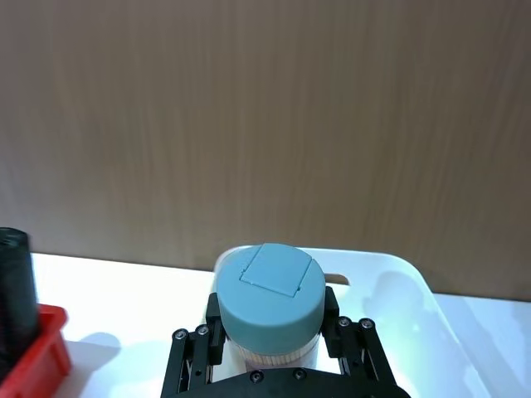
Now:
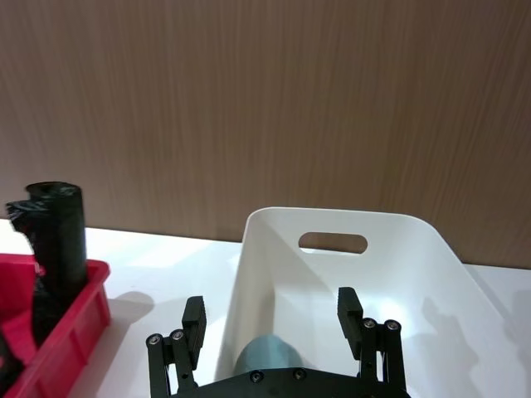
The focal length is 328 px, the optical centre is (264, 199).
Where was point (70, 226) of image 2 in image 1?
[16, 279]
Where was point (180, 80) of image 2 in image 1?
[149, 106]
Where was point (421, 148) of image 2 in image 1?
[406, 177]
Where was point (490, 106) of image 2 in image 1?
[479, 135]
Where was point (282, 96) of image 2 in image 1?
[257, 123]
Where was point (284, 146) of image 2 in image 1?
[262, 174]
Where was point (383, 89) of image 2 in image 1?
[365, 116]
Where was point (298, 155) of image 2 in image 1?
[276, 184]
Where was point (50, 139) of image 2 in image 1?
[13, 165]
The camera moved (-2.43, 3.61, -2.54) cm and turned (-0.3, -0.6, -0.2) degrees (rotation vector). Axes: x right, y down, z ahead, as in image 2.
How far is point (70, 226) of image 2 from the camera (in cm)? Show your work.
In image 1: (16, 279)
Lens distortion: small
Without the rotation = (16, 279) rotated by (0.3, 0.6, 0.2) degrees = (21, 276)
Shift in y = 276 - 226 = 50 px
Pixels from centre = 276 - 199 = 77 px
Depth = (focal length × move down - pixels from centre × move ahead) / shift = (328 × 3.61 - 77 × (-2.54)) / 50 = (1184.08 - (-195.58)) / 50 = 1379.66 / 50 = 27.6 cm
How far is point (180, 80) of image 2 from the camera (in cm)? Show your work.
In image 1: (149, 106)
Lens distortion: small
Without the rotation = (149, 106) rotated by (0.3, 0.6, 0.2) degrees = (153, 104)
Shift in x = 153 - 180 = -27 px
Pixels from centre = 153 - 264 = -111 px
Depth = (focal length × move right - pixels from centre × move ahead) / shift = (328 × (-2.43) - (-111) × (-2.54)) / (-27) = (-797.04 - 281.94) / (-27) = -1078.98 / (-27) = 40.0 cm
